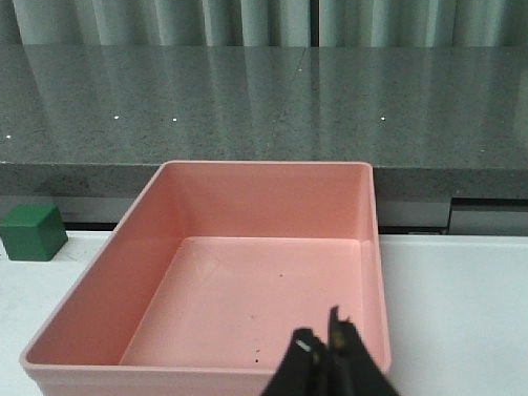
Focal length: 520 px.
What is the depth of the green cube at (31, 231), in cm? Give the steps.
Physical span ≈ 6.4 cm
Edges: (31, 205), (31, 259)
Apparent span = 259 - 205 = 54 px
Depth = focal length * physical span / apparent span = 520 * 6.4 / 54 = 61.6 cm
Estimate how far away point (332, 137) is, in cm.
68.2
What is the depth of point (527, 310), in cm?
52.1
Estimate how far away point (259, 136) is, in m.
0.688
